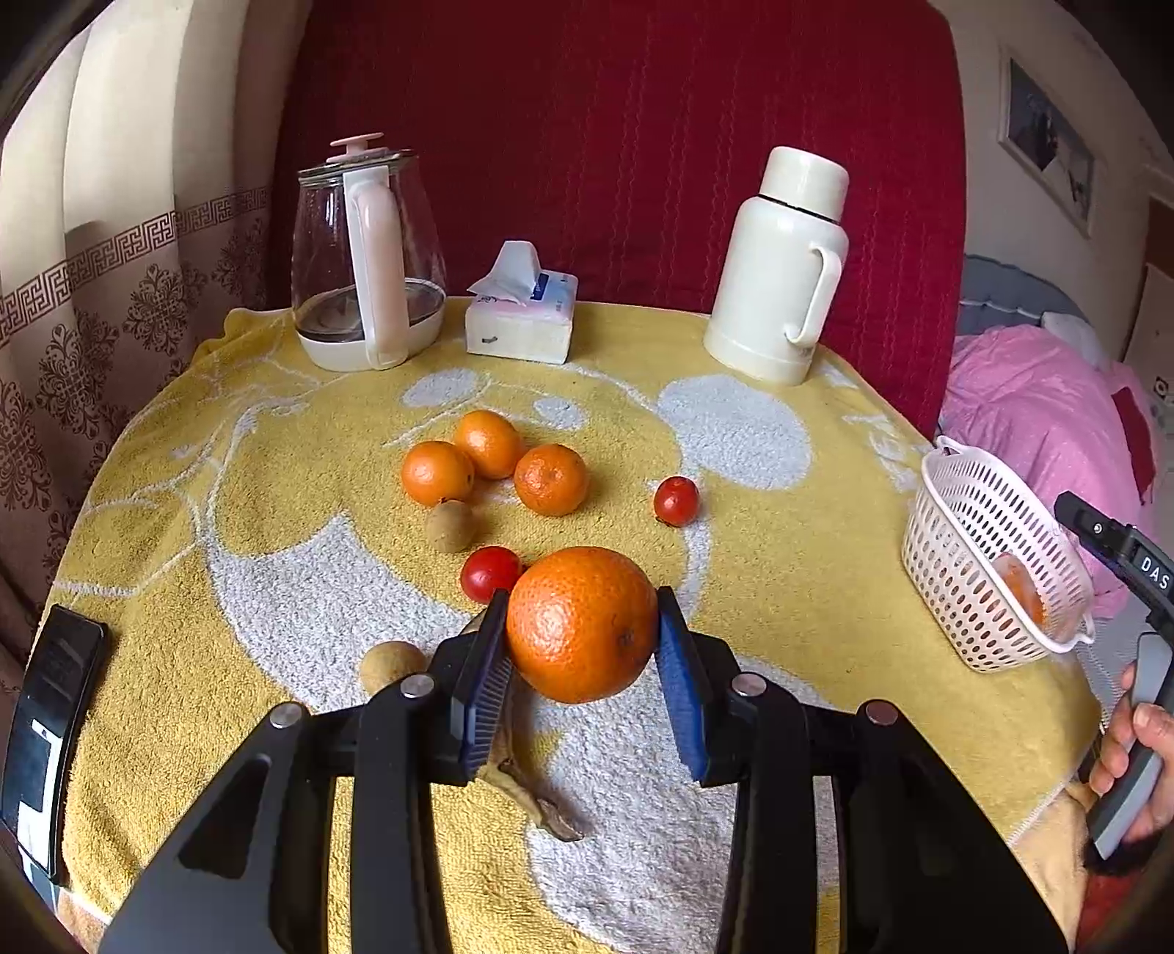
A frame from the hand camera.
<question>Which wording, farther from or closer to, turns 'the kettle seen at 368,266 is ___ the lens than the orange seen at 580,617' into an incorrect statement?</question>
<answer>closer to</answer>
<question>If a lidar swept both from the same distance, which of the tissue pack or the orange seen at 580,617 would it hit with fewer beams?</question>
<answer>the orange</answer>
<question>If detections are sorted by top-left-origin y in descending order, which comes first, the orange seen at 580,617 or the kettle?</question>
<answer>the orange</answer>
<question>Which side of the white basket seen at 947,528 would you tap to send it away from the middle of the picture, left or right?</question>
<answer>left</answer>
<question>Compared with the orange seen at 580,617, does the tissue pack need the focus ring turned more toward infinity?</question>
<answer>yes</answer>
<question>For a viewer looking at a mirror reflection of this photo, which item sits on the left-hand side, the kettle or the orange seen at 580,617?</question>
<answer>the orange</answer>
